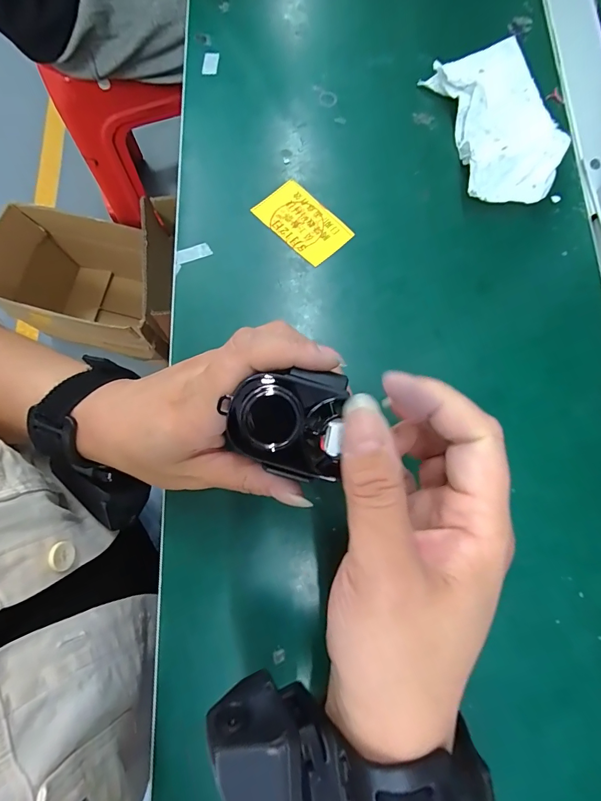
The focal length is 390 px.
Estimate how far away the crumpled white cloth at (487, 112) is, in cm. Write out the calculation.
Edges: (468, 55), (536, 202)
True size ≈ 11.8 cm
Size in pixels = sqrt((536 - 468)^2 + (202 - 55)^2) = 162 px
Distance = focal length * true size / size in pixels = 390 * 11.8 / 162 = 28.4 cm
